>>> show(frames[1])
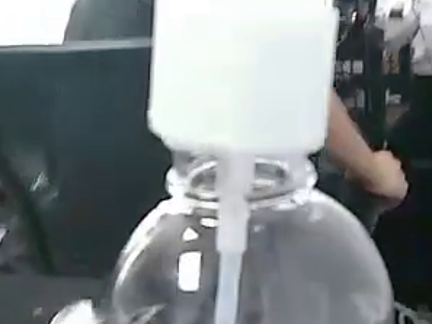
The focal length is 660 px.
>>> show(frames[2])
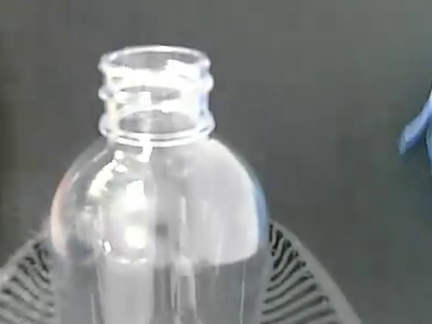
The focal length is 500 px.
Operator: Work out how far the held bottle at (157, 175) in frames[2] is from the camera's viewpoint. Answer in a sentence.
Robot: Along the camera's viewing axis, the held bottle at (157, 175) in frames[2] is 3.8 inches out.
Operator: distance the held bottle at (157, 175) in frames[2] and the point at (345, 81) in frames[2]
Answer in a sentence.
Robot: The straight-line distance between the held bottle at (157, 175) in frames[2] and the point at (345, 81) in frames[2] is 10.3 inches.
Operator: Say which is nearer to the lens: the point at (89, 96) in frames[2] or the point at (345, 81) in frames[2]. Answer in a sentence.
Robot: Between the point at (345, 81) in frames[2] and the point at (89, 96) in frames[2], the nearer to the camera turns out to be the point at (89, 96) in frames[2].
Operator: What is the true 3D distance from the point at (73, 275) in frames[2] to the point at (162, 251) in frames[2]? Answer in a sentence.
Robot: distance from the point at (73, 275) in frames[2] to the point at (162, 251) in frames[2] is roughly 0.7 inches
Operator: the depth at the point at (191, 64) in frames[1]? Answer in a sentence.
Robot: By my estimate, the point at (191, 64) in frames[1] is 3.5 inches from the camera.
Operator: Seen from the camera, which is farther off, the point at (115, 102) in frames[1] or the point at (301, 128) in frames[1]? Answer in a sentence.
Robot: Between the point at (301, 128) in frames[1] and the point at (115, 102) in frames[1], the one that lies farther from the camera is the point at (115, 102) in frames[1].
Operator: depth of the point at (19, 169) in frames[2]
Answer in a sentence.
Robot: The point at (19, 169) in frames[2] sits 10.5 inches from the camera.
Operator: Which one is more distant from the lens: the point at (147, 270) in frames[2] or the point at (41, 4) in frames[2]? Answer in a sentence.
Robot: Of the point at (147, 270) in frames[2] and the point at (41, 4) in frames[2], the one farther from the camera is the point at (41, 4) in frames[2].
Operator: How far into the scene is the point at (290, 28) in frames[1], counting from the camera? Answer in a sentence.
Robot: The point at (290, 28) in frames[1] has a depth from the camera of 3.4 inches.
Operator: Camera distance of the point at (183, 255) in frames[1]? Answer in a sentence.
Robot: The camera is separated from the point at (183, 255) in frames[1] by 3.8 inches.
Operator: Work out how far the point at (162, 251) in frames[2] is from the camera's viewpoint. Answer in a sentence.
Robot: The point at (162, 251) in frames[2] is at a depth of 3.7 inches.
